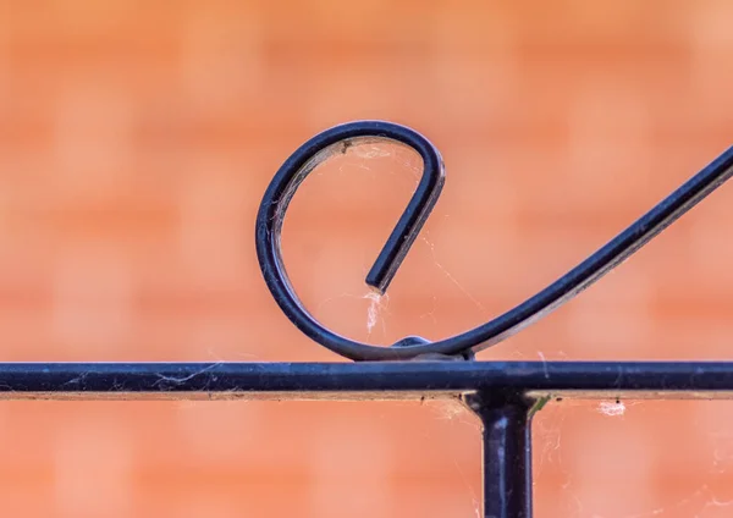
What's the z-distance of the curved hook shape @ [389, 251] from the camera in centimeters? Tell me briefly. -> Around 41.5 centimeters.
I need the actual distance from the point at [599, 391] to the curved hook shape @ [389, 251], not the on-screen one. I need it in centimeters. Tell me briefly. -> They're about 7.6 centimeters apart.
Taking depth into account, what's the distance between the point at [271, 224] and the point at [99, 390] in centimeters? Tell me briefly. -> Just about 7.4 centimeters.
